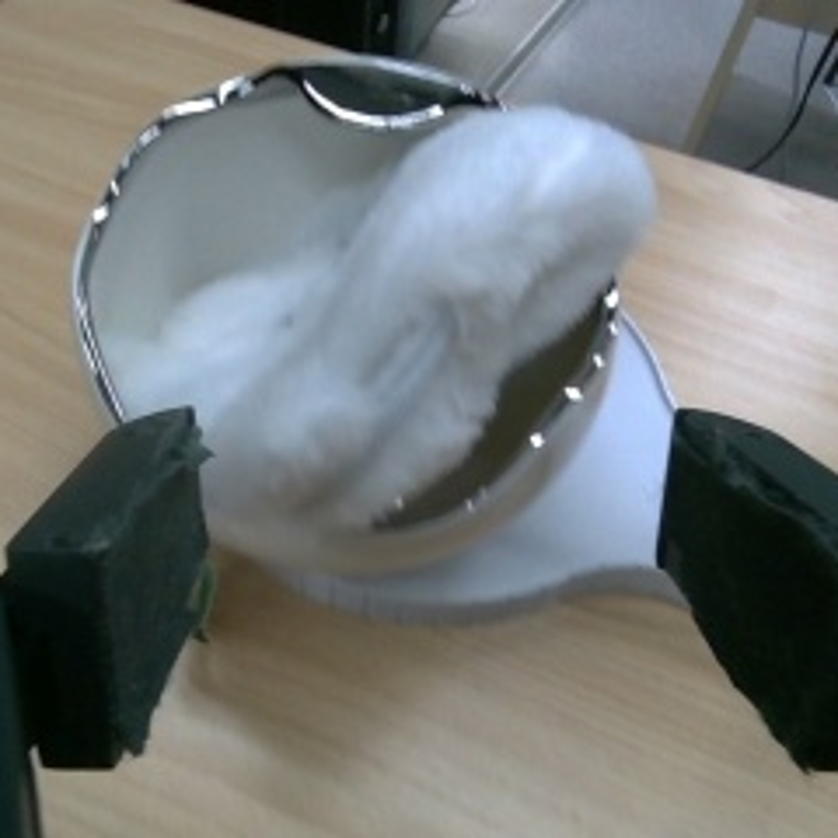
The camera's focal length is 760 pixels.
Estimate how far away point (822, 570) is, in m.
0.068
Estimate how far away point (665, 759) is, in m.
0.202
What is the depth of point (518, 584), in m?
0.217
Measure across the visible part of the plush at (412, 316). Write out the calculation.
Physical size: about 10.1 cm
Opposite edges: (213, 456), (639, 158)
Apparent size = sqrt((639 - 213)^2 + (456 - 158)^2) = 520 px
